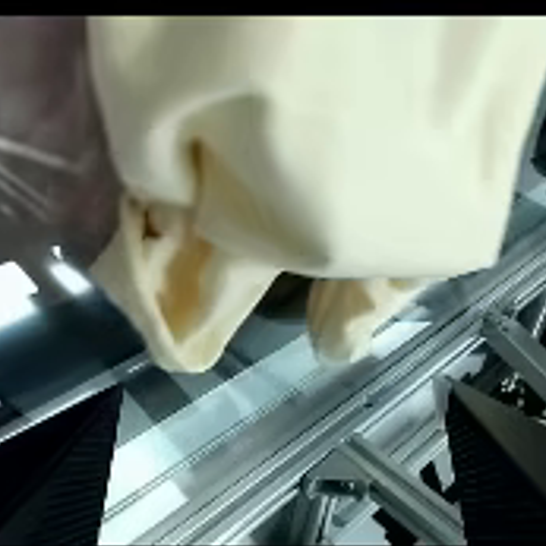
Query: Of the two, the point at column 254, row 348 and the point at column 332, row 373, which one is farther back?
Result: The point at column 332, row 373
Query: Is the point at column 134, row 449 farther from the camera than the point at column 102, row 225, or is it the other way around?
Result: The point at column 134, row 449
Query: Is the point at column 52, row 260 less than 50 centimetres away from where the picture was taken?
Result: Yes
Query: For this image, is the point at column 516, row 380 less than 100 centimetres away from the camera?
Result: Yes
Query: Estimate the real-world distance between the point at column 52, row 260 and the point at column 102, row 225. Spell it out.
Result: Two centimetres
Query: What distance is the point at column 367, row 497 from the camera at? Spell it out.
Result: Forty-three centimetres
